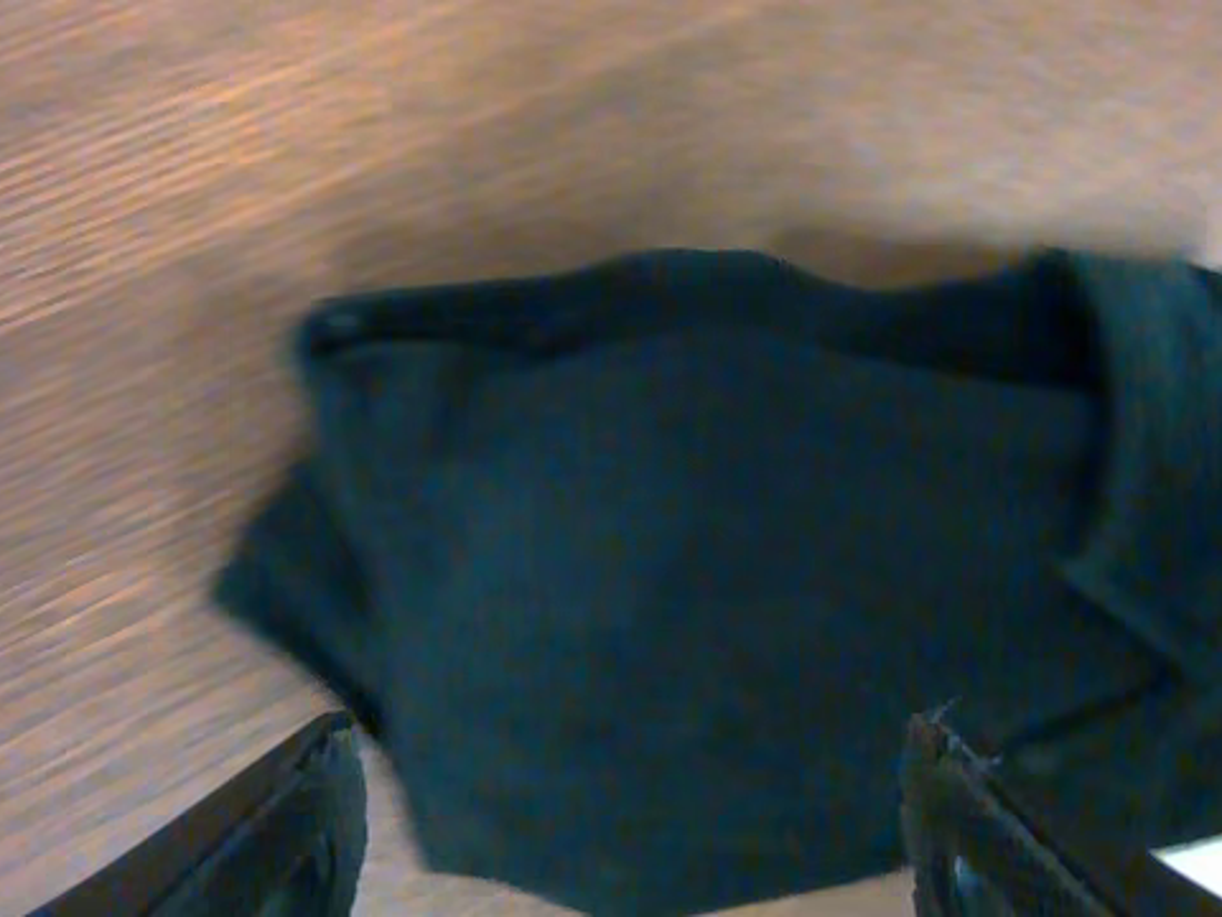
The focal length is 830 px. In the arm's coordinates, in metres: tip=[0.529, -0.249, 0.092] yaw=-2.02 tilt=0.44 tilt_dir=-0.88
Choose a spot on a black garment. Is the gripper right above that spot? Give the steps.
Black garment: at (714, 508)
Going straight down, the gripper lands at: (560, 604)
Error right in the image: about 0.033 m
Error up in the image: about 0.019 m
Image right, in the arm's axes = (cos(yaw), sin(yaw)) = (cos(-2.02), sin(-2.02)) = (-0.434, -0.901)
Image up, in the arm's axes = (-sin(yaw), cos(yaw)) = (0.901, -0.434)
Move = error right * image right + error up * image up = 0.033 * (-0.434, -0.901) + 0.019 * (0.901, -0.434) = (0.003, -0.038) m
New position = tip + move = (0.529, -0.249) + (0.003, -0.038) = (0.532, -0.287) m
Distance to move = sqrt(0.003^2 + (-0.038)^2) = 0.038 m
Lined up (within 0.02 m)? 0.038 >= 0.02, so no
